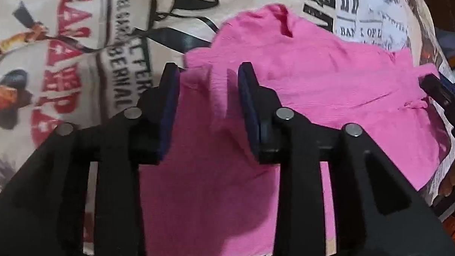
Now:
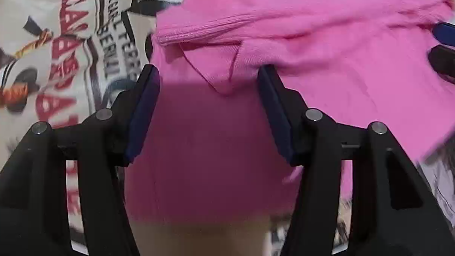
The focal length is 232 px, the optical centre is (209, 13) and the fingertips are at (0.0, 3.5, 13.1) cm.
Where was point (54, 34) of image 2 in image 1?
[49, 30]
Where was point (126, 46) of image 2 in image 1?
[140, 73]
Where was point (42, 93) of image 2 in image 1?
[38, 109]
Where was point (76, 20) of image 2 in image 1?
[76, 21]
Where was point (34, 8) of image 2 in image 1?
out of view
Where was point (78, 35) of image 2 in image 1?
[80, 42]
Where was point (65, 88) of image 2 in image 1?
[68, 110]
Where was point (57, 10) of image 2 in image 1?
[55, 3]
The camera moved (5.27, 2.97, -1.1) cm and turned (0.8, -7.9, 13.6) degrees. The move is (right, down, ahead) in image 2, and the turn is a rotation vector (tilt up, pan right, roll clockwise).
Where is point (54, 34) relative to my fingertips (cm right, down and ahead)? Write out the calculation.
Match in image 1: (49, 30)
Lens distortion: too large to triangulate
Depth by eye ~ 22.1 cm
Right of the camera ~ -17.6 cm
Down from the camera ~ 2.4 cm
From the fingertips = (right, down, depth) - fingertips = (-17.6, 2.4, 22.1) - (0.0, 3.5, 13.1) = (-17.6, -1.1, 9.0) cm
Between the fingers? no
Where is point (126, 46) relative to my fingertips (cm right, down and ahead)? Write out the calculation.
Match in image 1: (140, 73)
Lens distortion: small
Corrected for the turn = (140, 73) rotated by (-0.8, 7.9, -13.6) degrees = (189, 85)
Parallax in x = 189 - 126 = 63 px
Pixels from centre = 189 - 209 = -20 px
Depth = (focal length * move right - pixels from centre * move ahead) / parallax = (232 * 5.27 - (-20) * (-1.1)) / 63 = (1222.64 - 22) / 63 = 1200.64 / 63 = 19.1 cm
Right of the camera ~ -7.1 cm
Down from the camera ~ 2.8 cm
From the fingertips = (right, down, depth) - fingertips = (-7.1, 2.8, 19.1) - (0.0, 3.5, 13.1) = (-7.1, -0.7, 6.0) cm
Between the fingers? no
